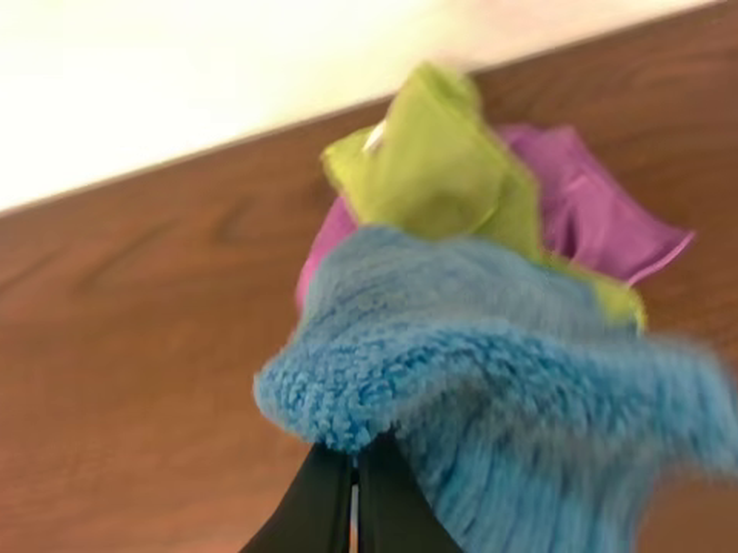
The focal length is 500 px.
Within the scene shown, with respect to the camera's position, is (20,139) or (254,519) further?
(20,139)

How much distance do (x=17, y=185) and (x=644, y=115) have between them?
578 millimetres

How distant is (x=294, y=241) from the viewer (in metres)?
0.422

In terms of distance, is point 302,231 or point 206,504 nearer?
point 206,504

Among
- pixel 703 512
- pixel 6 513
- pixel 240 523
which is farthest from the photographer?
pixel 6 513

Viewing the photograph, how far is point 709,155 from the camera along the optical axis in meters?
0.389

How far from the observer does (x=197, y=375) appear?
1.297 ft

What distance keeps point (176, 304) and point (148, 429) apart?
10.2cm

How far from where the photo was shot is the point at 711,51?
0.420 meters

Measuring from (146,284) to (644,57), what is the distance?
0.472 m

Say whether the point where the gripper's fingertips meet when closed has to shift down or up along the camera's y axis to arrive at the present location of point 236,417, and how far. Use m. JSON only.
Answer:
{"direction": "down", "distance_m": 0.073}

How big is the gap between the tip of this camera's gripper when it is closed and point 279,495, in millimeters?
294

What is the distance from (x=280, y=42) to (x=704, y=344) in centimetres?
39.0

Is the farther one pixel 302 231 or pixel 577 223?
pixel 302 231

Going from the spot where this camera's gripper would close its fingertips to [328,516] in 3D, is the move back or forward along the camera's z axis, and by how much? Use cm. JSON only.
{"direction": "back", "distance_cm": 3.6}

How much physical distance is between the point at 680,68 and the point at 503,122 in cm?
15.1

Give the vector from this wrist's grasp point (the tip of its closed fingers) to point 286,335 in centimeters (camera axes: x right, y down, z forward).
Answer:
(-6.2, 1.2, 30.0)

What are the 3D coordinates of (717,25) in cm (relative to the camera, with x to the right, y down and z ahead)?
(29.5, -21.4, 42.8)

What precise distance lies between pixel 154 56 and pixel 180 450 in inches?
12.31

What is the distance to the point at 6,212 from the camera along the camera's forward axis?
48.5 centimetres

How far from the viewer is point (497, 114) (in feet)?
1.417

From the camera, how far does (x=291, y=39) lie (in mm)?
405

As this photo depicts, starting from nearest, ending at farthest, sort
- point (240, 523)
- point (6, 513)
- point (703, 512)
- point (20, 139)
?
point (703, 512) < point (240, 523) < point (6, 513) < point (20, 139)

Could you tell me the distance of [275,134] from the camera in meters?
0.463

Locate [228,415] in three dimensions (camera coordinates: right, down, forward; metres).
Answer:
(-0.108, 0.107, 0.380)

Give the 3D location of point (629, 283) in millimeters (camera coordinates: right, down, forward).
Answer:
(181, 5, 350)

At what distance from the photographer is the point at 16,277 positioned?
0.457m
